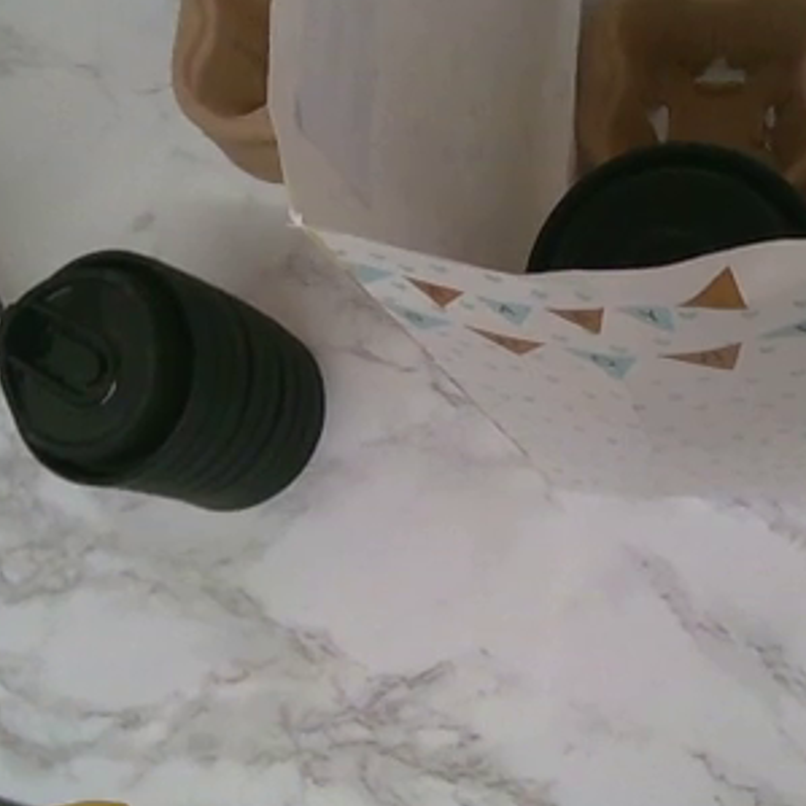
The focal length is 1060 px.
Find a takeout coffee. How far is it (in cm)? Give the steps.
Position in the image: (677, 217)
Opposite edges: (543, 227), (786, 180)
Size in pixels = √((786 - 543)² + (227 - 180)²) = 248 px
Physical size ≈ 6.9 cm
Depth = focal length · physical size / size in pixels = 1060 · 6.9 / 248 = 29.5 cm
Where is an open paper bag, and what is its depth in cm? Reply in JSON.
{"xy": [467, 14], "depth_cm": 31.4}
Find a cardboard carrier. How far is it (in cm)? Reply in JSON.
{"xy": [713, 44], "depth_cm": 45.1}
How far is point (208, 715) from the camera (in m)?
0.46
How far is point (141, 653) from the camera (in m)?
0.47
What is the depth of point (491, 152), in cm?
33.8
